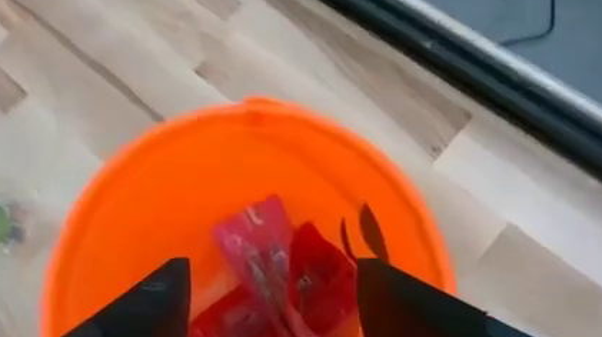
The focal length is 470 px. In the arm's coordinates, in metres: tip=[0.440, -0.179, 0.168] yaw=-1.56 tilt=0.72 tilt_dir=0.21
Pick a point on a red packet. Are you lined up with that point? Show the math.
Red packet: at (323, 276)
Going straight down, the gripper lands at: (309, 334)
Error right in the picture ≈ 0.009 m
Error up in the picture ≈ 0.030 m
Picture right, in the arm's axes = (cos(yaw), sin(yaw)) = (cos(-1.56), sin(-1.56)) = (0.011, -1.000)
Picture up, in the arm's axes = (-sin(yaw), cos(yaw)) = (1.000, 0.011)
Move = error right × picture right + error up × picture up = 0.009 × (0.011, -1.000) + 0.030 × (1.000, 0.011) = (0.030, -0.009) m
Target = tip + move = (0.440, -0.179) + (0.030, -0.009) = (0.470, -0.188) m
Distance to move = √(0.030² + (-0.009)²) = 0.031 m
Lined up (within 0.02 m)? 0.031 ≥ 0.02, so no
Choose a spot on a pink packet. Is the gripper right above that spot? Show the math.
Pink packet: at (253, 233)
Going straight down, the gripper lands at: (309, 334)
Error right in the picture ≈ -0.027 m
Error up in the picture ≈ 0.051 m
Picture right, in the arm's axes = (cos(yaw), sin(yaw)) = (cos(-1.56), sin(-1.56)) = (0.011, -1.000)
Picture up, in the arm's axes = (-sin(yaw), cos(yaw)) = (1.000, 0.011)
Move = error right × picture right + error up × picture up = -0.027 × (0.011, -1.000) + 0.051 × (1.000, 0.011) = (0.051, 0.028) m
Target = tip + move = (0.440, -0.179) + (0.051, 0.028) = (0.491, -0.151) m
Distance to move = √(0.051² + 0.028²) = 0.058 m
Lined up (within 0.02 m)? 0.058 ≥ 0.02, so no
